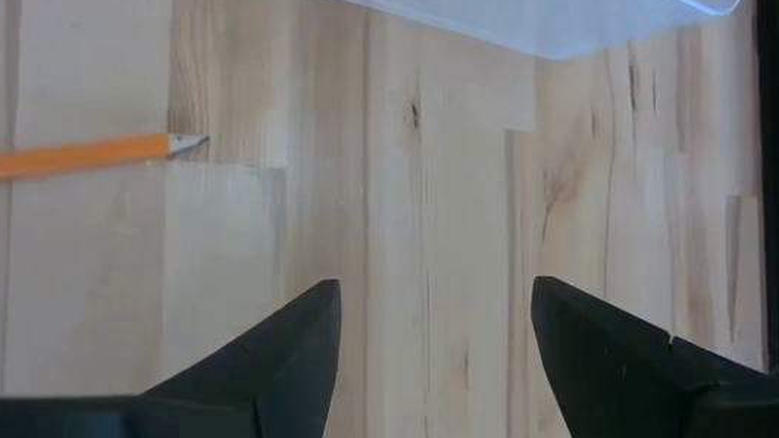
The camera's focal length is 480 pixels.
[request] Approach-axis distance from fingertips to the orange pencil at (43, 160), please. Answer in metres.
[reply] The orange pencil at (43, 160) lies ahead of the gripper tips, along the gripper axis, by 0.052 metres.
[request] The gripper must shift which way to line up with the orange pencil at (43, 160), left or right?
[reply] To reach the orange pencil at (43, 160), the hand has to go left.
